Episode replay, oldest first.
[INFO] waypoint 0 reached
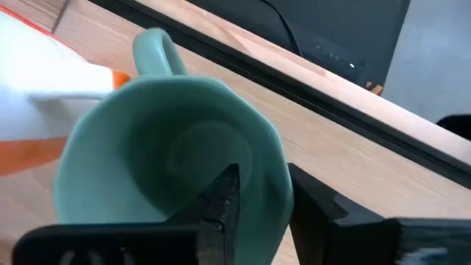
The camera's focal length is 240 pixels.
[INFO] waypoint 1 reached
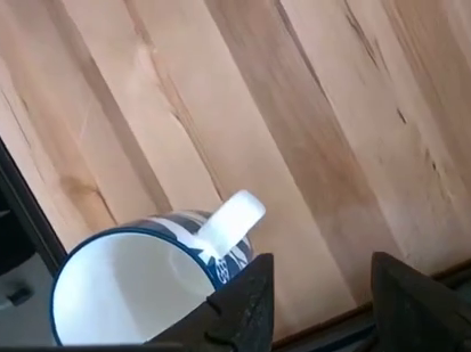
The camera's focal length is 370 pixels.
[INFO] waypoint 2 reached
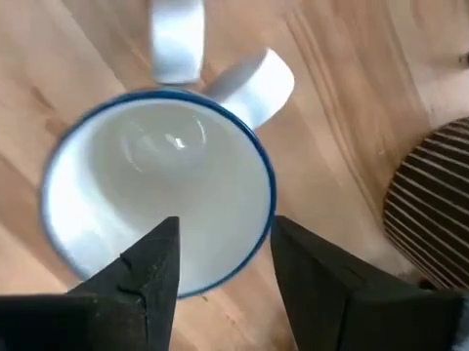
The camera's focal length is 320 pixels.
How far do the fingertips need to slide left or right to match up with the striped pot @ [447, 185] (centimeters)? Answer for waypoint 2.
14.3 centimeters to the right or so.
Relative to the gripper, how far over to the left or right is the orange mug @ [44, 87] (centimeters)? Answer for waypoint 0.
My estimate is 9.2 centimeters to the left.
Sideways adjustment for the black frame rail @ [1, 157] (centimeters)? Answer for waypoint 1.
Roughly 22.9 centimeters to the left for the black frame rail @ [1, 157].
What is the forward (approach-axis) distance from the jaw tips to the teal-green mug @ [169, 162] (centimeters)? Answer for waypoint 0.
The teal-green mug @ [169, 162] is 3.8 centimeters ahead.
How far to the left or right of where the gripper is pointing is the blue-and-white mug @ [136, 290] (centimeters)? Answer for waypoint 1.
Estimate: 10.3 centimeters to the left.
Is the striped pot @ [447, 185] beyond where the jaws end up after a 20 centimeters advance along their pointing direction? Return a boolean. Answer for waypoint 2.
False
